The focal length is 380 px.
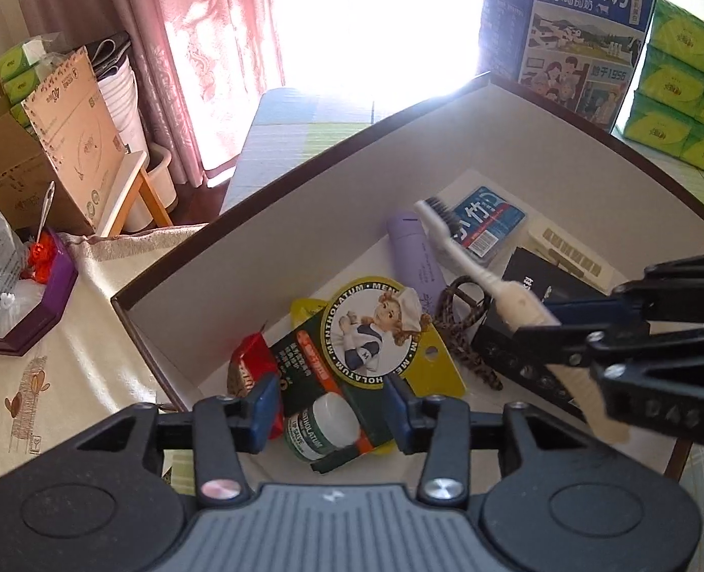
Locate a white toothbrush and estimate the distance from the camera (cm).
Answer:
(462, 250), 27.8 cm

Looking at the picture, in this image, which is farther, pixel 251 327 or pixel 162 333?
pixel 251 327

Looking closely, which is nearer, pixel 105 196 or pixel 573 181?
pixel 573 181

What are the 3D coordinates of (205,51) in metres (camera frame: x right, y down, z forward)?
(-0.510, -0.839, 1.084)

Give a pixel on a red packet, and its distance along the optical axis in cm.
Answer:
(249, 362), 22.3 cm

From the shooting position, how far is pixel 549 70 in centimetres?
34.8

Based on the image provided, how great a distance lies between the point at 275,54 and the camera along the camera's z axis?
1152 mm

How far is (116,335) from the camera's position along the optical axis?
1.902ft

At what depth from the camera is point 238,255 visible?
200mm

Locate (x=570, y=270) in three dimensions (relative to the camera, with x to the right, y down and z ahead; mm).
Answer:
(177, -13, 270)

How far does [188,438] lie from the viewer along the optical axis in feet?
0.280

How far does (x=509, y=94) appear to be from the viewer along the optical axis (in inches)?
11.28

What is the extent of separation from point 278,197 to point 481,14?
385 mm

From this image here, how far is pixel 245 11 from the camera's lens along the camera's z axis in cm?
100.5

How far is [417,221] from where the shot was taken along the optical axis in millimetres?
301

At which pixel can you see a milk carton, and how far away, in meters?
(574, 31), 0.302 meters

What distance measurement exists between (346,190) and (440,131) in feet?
0.359

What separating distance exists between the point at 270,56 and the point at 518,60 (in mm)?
1105

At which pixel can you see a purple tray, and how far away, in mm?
[30, 300], 552 mm

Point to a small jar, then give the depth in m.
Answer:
(325, 427), 0.197 m

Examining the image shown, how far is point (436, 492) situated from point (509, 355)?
0.190 metres

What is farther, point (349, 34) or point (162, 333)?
point (349, 34)
